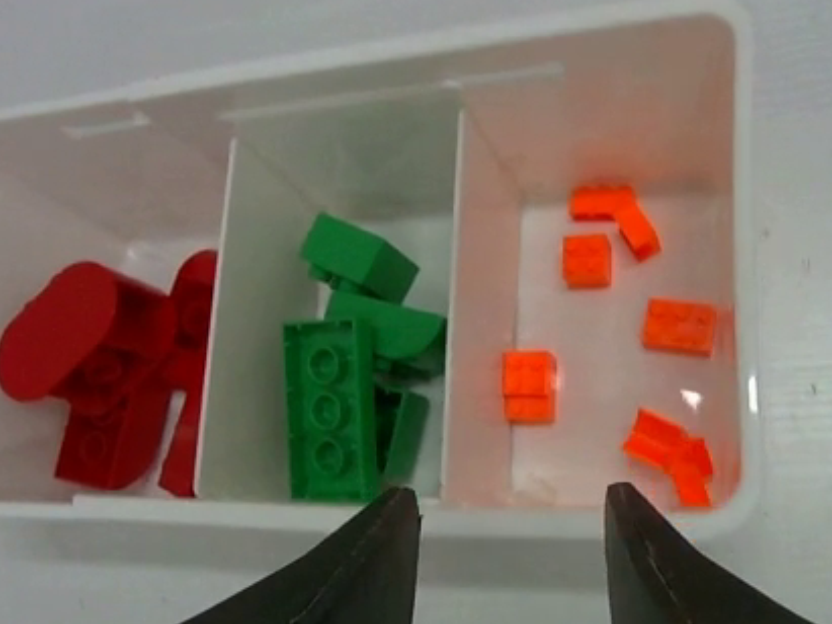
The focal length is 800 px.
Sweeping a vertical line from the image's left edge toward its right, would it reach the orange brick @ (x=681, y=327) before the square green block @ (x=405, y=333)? no
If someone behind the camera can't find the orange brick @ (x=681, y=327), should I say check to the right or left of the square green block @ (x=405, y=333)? right
